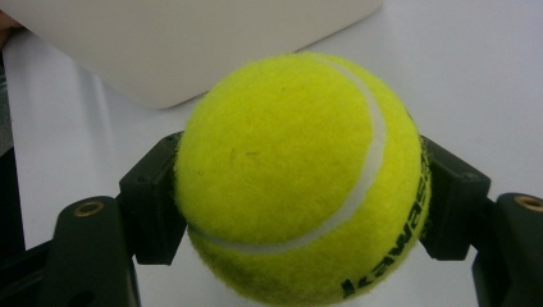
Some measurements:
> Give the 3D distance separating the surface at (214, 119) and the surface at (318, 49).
Approximately 204 mm.
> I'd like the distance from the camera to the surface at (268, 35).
Approximately 207 mm.
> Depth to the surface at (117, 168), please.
Approximately 242 mm.
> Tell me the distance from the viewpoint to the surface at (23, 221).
Approximately 238 mm.
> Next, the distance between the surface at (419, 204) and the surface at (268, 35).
Approximately 175 mm.
